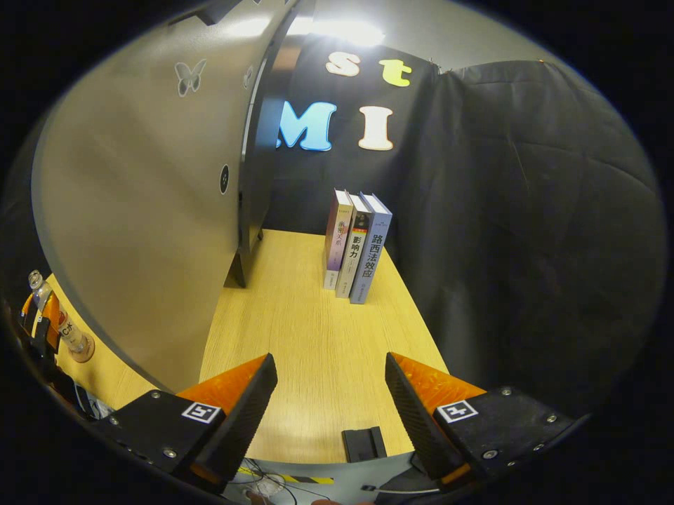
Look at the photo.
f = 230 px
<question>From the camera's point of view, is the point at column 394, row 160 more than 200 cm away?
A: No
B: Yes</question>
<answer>A</answer>
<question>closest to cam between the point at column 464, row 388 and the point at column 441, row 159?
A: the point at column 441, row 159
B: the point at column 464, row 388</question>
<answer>B</answer>
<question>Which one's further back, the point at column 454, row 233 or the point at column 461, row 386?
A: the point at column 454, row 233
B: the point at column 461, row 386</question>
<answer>A</answer>
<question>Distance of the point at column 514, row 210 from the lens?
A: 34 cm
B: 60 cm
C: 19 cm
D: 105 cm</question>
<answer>B</answer>
